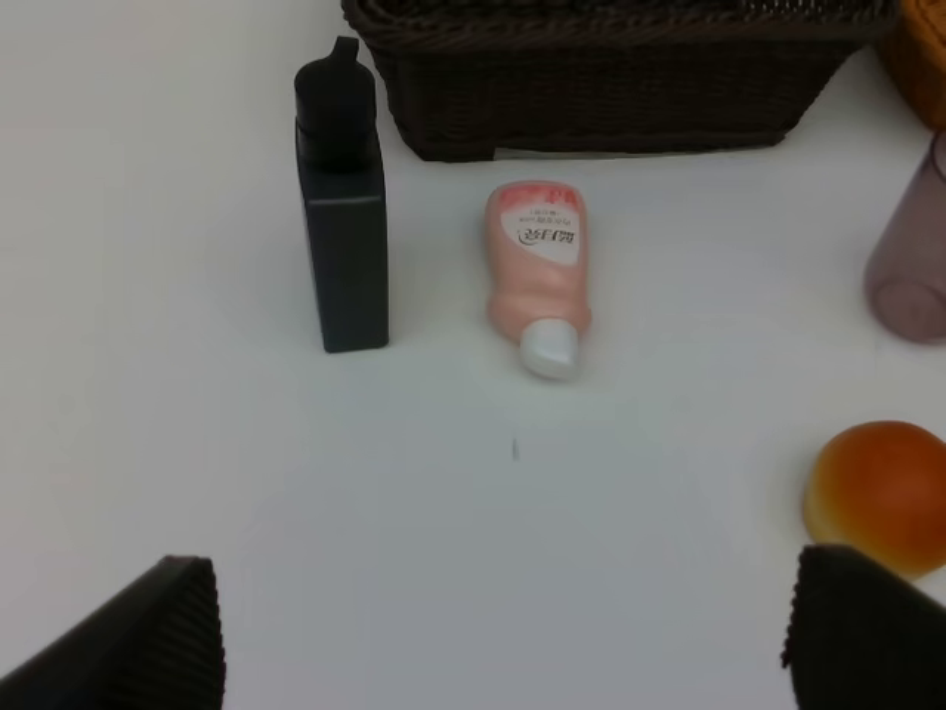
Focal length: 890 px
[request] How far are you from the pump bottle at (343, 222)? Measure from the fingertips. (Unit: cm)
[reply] 27.3 cm
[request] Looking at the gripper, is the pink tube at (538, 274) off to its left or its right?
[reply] Right
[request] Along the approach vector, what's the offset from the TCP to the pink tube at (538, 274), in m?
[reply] 0.324 m
